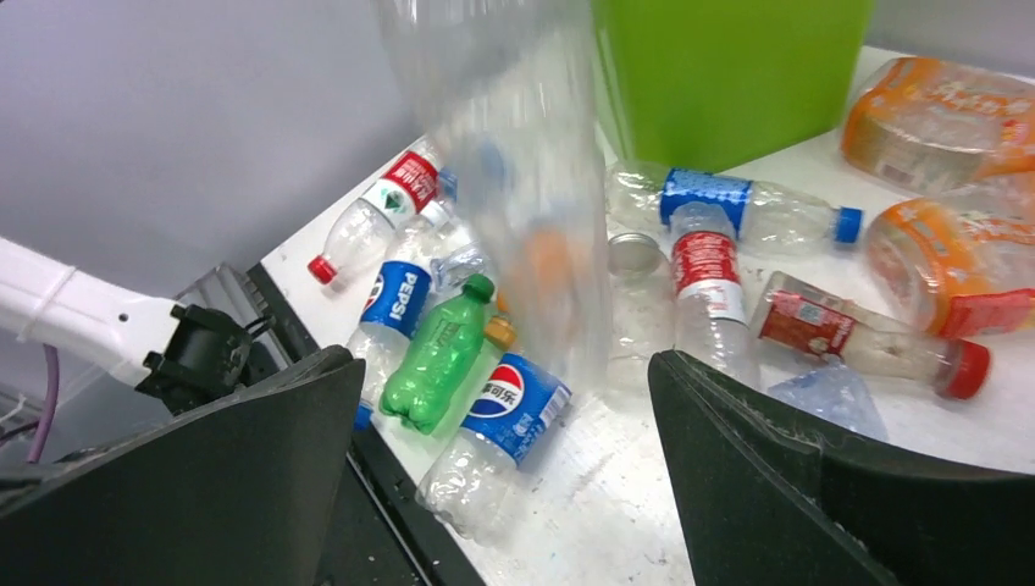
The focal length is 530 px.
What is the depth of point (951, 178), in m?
0.444
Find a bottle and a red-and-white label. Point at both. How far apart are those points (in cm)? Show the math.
Bottle: pixel (713, 336), depth ~ 39.2 cm
Red-and-white label: pixel (706, 277), depth ~ 41.1 cm
Difference across the image ~ 4.4 cm
Depth difference = 41.1 - 39.2 = 1.9 cm
Total distance = sqrt(difference across the image**2 + depth difference**2) = sqrt(4.4**2 + 1.9**2) = 4.8 cm
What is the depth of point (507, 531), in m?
0.415
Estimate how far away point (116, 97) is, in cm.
57.4
